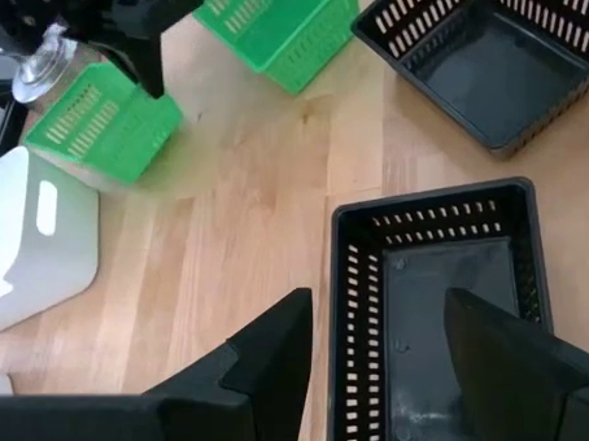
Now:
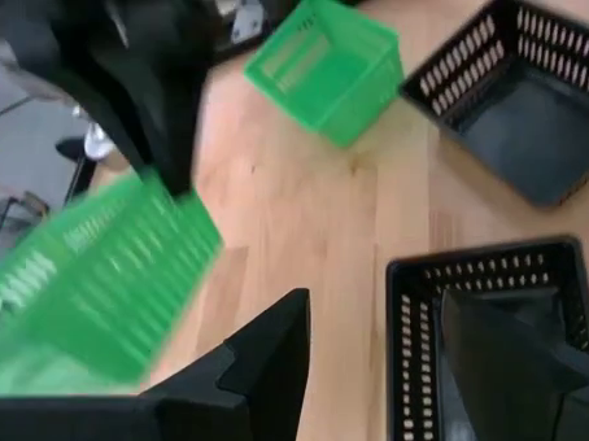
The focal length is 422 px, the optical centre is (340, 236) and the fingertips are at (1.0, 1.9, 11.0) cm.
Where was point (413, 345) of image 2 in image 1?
[359, 297]
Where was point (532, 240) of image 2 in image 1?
[485, 185]
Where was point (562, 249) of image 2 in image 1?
[514, 196]
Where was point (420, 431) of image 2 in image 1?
[365, 386]
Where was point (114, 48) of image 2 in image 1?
out of view
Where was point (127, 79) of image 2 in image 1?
out of view
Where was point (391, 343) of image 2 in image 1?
[335, 293]
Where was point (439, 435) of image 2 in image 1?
[384, 390]
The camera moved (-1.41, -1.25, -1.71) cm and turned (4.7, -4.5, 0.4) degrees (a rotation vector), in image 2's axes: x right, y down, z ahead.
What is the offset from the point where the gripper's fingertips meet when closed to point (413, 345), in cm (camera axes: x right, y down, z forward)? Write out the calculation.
In image 1: (359, 297)
Lens distortion: small
With the camera's turn undone = (359, 297) rotated by (-4.7, 4.5, -0.4) degrees = (394, 333)
Shift in x = 394 - 413 = -19 px
Pixels from centre = 394 - 340 = 54 px
Depth = (focal length * move right - pixels from centre * move ahead) / shift = (422 * (-1.41) - 54 * (-1.71)) / (-19) = (-595.02 - (-92.34)) / (-19) = -502.68 / (-19) = 26.5 cm
Right of the camera = (x - centre x) * depth / focal length = (413 - 340) * 26.5 / 422 = 4.6 cm
Down from the camera = (y - centre y) * depth / focal length = (345 - 236) * 26.5 / 422 = 6.8 cm
From the fingertips = (right, down, depth) - fingertips = (4.6, 6.8, 26.5) - (1.0, 1.9, 11.0) = (3.6, 4.9, 15.5) cm
Would closing now pinch that exact spot? no
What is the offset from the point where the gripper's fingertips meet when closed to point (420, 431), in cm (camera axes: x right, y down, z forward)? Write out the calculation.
In image 1: (365, 386)
Lens distortion: small
With the camera's turn undone = (365, 386) rotated by (-4.7, 4.5, -0.4) degrees = (401, 427)
Shift in x = 401 - 420 = -19 px
Pixels from centre = 401 - 340 = 61 px
Depth = (focal length * move right - pixels from centre * move ahead) / shift = (422 * (-1.41) - 61 * (-1.71)) / (-19) = (-595.02 - (-104.31)) / (-19) = -490.71 / (-19) = 25.8 cm
Right of the camera = (x - centre x) * depth / focal length = (420 - 340) * 25.8 / 422 = 4.9 cm
Down from the camera = (y - centre y) * depth / focal length = (431 - 236) * 25.8 / 422 = 11.9 cm
From the fingertips = (right, down, depth) - fingertips = (4.9, 11.9, 25.8) - (1.0, 1.9, 11.0) = (3.9, 10.0, 14.8) cm
Would closing now pinch that exact spot? no
